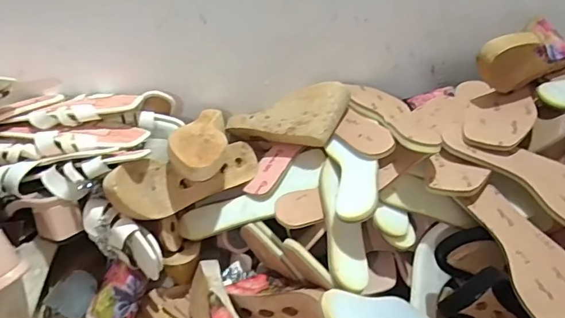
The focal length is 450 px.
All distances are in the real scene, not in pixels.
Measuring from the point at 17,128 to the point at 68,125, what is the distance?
87 millimetres

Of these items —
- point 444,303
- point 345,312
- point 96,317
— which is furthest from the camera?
point 96,317

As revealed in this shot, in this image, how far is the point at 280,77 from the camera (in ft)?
2.464

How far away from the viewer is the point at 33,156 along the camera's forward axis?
0.631m

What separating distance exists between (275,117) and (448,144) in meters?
0.250

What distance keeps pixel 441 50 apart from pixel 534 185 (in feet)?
1.003

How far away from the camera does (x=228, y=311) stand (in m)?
0.577

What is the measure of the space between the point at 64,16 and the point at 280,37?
33.6 centimetres

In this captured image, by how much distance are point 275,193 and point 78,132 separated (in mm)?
293

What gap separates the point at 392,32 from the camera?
72.6 centimetres

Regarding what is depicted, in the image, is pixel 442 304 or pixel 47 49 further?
pixel 47 49

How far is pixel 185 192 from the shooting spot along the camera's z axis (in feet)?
2.072

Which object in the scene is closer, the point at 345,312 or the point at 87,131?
the point at 345,312

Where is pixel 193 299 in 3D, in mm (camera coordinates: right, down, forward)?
(-127, 201, 641)

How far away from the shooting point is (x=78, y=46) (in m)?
0.698

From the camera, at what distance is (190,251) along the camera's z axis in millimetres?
646

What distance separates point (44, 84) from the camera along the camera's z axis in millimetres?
700

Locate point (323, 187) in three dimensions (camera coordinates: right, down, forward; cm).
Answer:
(5.7, 4.0, 62.2)

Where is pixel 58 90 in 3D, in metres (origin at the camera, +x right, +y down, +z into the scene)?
(-0.352, -0.107, 0.705)

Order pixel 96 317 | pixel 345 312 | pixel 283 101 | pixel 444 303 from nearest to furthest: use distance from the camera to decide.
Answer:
pixel 345 312
pixel 444 303
pixel 96 317
pixel 283 101

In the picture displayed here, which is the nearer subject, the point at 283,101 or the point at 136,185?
the point at 136,185

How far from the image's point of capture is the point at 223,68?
73.6cm

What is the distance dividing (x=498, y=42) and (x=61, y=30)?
636 mm
